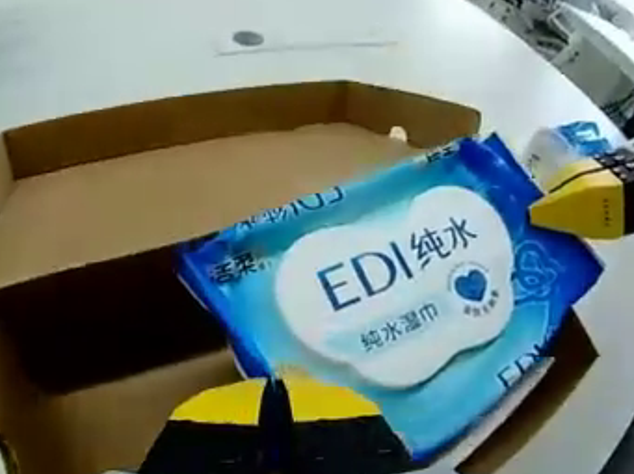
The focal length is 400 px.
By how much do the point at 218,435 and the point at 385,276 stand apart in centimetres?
9.6

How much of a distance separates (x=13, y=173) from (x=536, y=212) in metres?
0.334

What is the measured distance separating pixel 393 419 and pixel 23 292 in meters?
0.161

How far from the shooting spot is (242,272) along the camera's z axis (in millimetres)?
149

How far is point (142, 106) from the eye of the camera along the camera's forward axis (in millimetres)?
263

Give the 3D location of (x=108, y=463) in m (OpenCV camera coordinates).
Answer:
(-0.112, 0.131, 0.171)

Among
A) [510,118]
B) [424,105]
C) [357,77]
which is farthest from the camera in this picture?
[510,118]

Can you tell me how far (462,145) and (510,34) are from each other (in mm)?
811

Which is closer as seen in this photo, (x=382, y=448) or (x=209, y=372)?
(x=382, y=448)

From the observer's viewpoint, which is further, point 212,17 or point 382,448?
point 212,17

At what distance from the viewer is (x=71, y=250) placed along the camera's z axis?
0.155 meters

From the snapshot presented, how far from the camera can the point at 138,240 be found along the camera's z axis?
0.164 metres

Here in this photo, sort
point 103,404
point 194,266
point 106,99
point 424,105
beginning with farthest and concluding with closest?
point 106,99
point 424,105
point 103,404
point 194,266

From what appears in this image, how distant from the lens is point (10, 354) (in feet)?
0.451

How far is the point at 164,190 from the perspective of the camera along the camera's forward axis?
21.6 cm

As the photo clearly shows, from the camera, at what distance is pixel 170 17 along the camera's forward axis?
447 millimetres

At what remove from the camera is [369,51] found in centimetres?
49.7

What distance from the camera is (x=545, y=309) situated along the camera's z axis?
149 mm

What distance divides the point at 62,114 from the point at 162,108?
0.132 m

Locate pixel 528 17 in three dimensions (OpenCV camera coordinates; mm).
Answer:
(2443, -2344, 3407)

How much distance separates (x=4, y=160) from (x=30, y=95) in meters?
0.159

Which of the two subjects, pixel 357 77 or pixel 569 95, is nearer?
pixel 357 77

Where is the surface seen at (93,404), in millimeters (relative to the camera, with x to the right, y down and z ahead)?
(-126, 101, 187)
